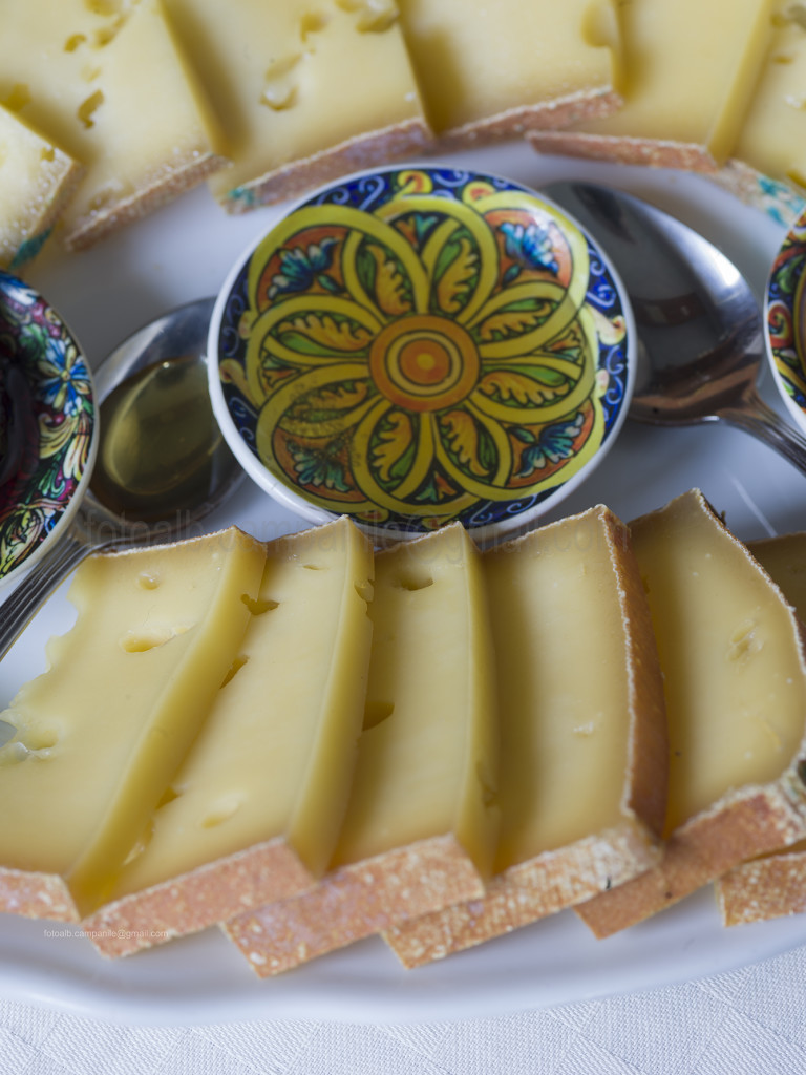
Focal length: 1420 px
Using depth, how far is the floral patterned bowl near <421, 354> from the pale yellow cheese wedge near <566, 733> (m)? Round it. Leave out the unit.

0.09

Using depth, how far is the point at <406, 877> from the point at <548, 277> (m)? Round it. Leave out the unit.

0.13

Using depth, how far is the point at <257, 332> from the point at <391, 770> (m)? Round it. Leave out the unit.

0.10

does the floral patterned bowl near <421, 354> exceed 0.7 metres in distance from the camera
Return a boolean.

false

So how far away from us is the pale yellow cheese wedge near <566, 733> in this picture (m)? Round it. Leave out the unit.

0.23

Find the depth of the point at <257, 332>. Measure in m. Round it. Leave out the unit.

0.29

